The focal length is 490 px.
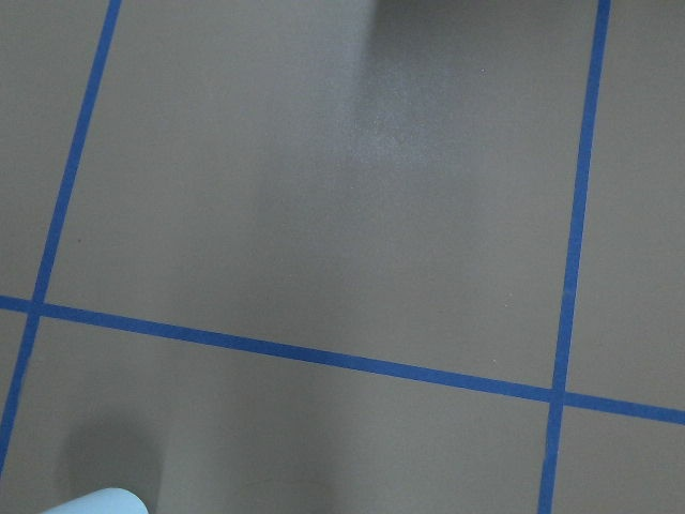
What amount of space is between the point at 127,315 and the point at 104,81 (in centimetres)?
19.1

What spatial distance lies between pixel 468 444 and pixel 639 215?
22.1cm

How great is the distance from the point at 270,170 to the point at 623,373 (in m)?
0.31

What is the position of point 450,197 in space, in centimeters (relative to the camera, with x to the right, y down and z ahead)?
(8.4, -4.5, 38.8)

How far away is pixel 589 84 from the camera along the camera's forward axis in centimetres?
39.8

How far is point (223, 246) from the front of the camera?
15.12 inches

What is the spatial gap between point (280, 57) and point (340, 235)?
0.509ft

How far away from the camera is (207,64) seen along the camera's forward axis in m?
0.40

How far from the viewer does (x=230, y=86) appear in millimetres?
400

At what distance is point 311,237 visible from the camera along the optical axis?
38.5 centimetres

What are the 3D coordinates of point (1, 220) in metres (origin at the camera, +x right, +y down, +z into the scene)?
(-0.269, -0.028, 0.388)

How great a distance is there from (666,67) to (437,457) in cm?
36.0

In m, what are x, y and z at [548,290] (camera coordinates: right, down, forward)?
(0.157, 0.027, 0.378)

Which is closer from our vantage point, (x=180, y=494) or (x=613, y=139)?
(x=180, y=494)

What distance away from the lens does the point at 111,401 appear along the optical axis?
370mm

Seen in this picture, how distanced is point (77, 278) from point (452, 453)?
314 mm

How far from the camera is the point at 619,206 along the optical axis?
38.5 centimetres

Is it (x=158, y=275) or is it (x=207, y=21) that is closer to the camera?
(x=158, y=275)

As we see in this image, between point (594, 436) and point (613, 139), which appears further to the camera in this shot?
point (613, 139)

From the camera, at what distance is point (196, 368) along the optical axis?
14.67 inches

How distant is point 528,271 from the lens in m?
0.38
